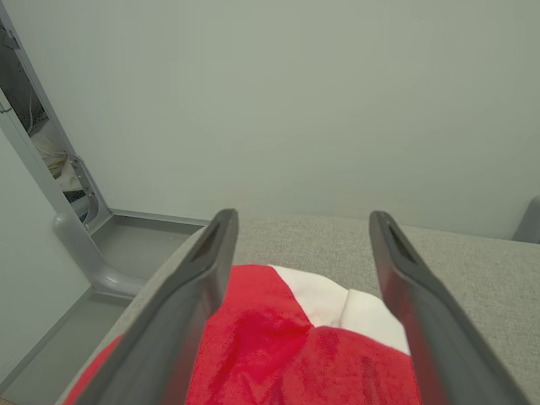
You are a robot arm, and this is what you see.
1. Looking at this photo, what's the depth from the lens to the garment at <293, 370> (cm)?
17.0 cm.
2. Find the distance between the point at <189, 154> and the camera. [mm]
688 mm.
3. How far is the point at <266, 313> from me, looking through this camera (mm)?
205 mm.
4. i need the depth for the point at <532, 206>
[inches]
20.1 in.
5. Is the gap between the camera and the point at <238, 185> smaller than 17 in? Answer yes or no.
No.
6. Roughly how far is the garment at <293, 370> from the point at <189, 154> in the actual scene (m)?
0.581 m.
